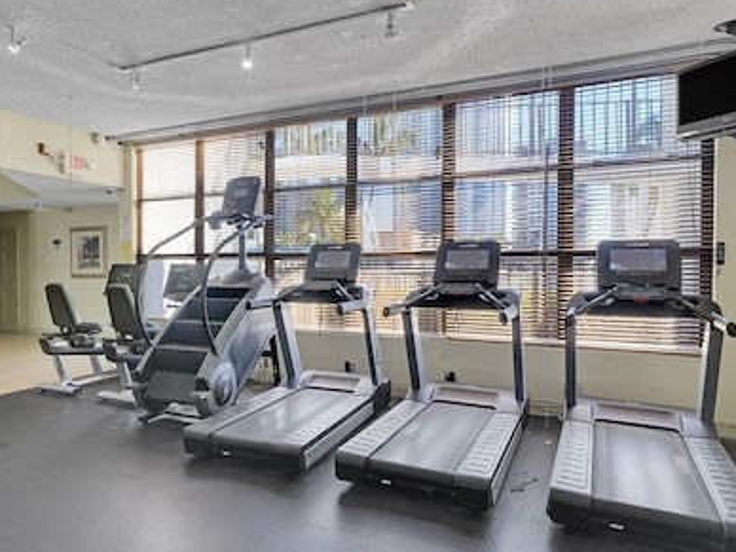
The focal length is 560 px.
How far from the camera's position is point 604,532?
310cm

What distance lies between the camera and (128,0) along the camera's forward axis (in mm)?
3626

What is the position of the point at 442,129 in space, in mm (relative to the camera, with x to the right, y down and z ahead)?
(747, -1526, 5946)

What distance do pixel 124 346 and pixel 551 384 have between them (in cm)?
423

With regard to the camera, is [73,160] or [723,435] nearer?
[723,435]

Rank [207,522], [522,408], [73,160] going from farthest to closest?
[73,160] → [522,408] → [207,522]

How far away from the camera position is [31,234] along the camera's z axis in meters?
9.74

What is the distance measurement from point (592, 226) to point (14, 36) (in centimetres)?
517

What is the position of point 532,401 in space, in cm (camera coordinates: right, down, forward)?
(149, 117, 545)

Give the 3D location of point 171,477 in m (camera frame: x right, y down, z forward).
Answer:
(-1.31, 1.34, 3.58)

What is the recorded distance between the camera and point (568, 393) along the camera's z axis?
4.53m

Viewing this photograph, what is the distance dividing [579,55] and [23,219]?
9.66 metres

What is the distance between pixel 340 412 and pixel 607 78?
12.5ft

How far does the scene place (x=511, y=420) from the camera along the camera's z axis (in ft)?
14.1

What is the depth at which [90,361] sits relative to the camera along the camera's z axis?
23.1 feet

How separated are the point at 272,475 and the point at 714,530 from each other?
7.82ft

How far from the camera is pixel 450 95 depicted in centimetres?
586

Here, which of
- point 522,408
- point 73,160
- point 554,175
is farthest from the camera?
point 73,160

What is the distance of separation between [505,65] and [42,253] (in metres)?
8.58

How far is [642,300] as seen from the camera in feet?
14.3

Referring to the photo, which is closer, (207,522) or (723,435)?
(207,522)

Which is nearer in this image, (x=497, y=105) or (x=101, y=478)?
(x=101, y=478)

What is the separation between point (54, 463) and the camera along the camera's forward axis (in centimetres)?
368
